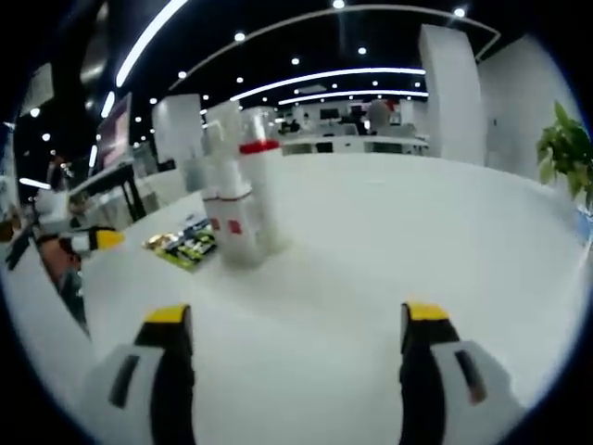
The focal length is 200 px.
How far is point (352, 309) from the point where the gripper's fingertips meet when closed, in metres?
0.045

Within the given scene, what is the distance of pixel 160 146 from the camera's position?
3.174 metres

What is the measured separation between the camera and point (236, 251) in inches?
8.15

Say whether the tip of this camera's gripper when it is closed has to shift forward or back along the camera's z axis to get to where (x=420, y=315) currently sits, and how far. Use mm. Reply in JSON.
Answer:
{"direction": "back", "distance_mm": 49}

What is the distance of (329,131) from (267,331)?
3766 mm

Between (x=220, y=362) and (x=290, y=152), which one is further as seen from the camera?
(x=290, y=152)

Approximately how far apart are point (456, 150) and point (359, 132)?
2246 millimetres

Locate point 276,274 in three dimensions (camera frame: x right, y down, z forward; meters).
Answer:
(-0.021, 0.057, 0.200)

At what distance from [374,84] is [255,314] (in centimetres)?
581.0

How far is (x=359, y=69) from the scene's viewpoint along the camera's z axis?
3.162m

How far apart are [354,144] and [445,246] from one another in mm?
2140

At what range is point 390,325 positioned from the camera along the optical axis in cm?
12.4

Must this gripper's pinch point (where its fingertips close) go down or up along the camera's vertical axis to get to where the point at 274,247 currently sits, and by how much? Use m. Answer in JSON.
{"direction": "up", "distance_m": 0.023}

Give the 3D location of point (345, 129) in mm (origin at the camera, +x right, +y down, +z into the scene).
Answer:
(924, -1765, 3342)

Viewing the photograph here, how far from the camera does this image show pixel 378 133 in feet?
9.104

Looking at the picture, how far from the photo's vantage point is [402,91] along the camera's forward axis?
3.734m

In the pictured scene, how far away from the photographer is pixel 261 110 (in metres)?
0.178

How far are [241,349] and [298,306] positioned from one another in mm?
63

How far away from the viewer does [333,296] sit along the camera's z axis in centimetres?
16.4

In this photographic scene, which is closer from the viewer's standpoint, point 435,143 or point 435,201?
point 435,201

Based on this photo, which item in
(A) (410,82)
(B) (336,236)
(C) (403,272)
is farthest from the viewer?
(A) (410,82)

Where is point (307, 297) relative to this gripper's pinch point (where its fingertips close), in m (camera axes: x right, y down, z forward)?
(-0.002, 0.013, 0.040)

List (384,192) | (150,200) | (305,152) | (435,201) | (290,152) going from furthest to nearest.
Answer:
(305,152) → (290,152) → (150,200) → (384,192) → (435,201)

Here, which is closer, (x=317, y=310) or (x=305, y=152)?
(x=317, y=310)

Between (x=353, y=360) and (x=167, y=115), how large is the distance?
4751mm

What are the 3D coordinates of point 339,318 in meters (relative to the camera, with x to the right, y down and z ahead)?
(0.035, 0.079, 0.141)

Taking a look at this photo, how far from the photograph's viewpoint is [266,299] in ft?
0.554
